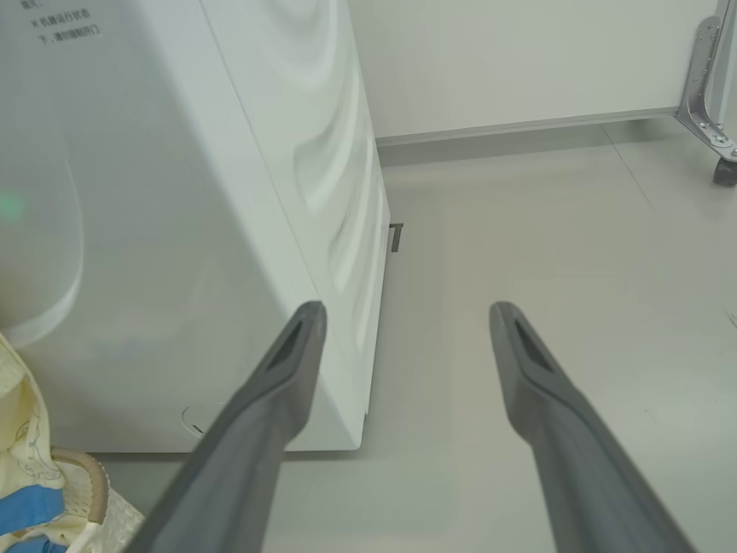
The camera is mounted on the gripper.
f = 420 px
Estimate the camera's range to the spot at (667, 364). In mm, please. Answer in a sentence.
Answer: In camera coordinates, the spot at (667, 364) has a depth of 426 mm.
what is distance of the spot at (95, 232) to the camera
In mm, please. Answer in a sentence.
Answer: The depth of the spot at (95, 232) is 230 mm.
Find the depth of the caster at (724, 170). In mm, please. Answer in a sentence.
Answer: In this image, the depth of the caster at (724, 170) is roughly 640 mm.
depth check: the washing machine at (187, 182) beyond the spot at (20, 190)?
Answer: No.
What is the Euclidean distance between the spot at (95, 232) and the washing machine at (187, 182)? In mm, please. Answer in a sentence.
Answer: The estimated distance from the washing machine at (187, 182) to the spot at (95, 232) is 67 mm.
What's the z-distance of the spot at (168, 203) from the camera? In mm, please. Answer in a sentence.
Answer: The distance from the camera to the spot at (168, 203) is 215 mm.
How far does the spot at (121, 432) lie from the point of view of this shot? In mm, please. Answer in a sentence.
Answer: From the viewpoint of this photo, the spot at (121, 432) is 393 mm away.
